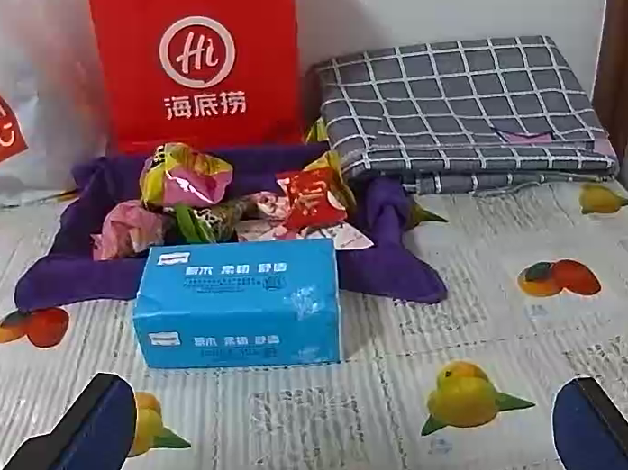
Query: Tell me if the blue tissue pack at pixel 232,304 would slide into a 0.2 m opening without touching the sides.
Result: yes
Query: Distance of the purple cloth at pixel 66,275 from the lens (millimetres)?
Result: 459 mm
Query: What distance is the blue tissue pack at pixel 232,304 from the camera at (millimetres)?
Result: 387 mm
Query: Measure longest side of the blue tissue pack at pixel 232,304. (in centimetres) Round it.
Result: 15 cm
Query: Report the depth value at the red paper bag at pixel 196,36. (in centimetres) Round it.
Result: 56 cm
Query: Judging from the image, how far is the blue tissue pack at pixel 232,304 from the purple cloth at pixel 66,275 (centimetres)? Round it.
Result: 19 cm
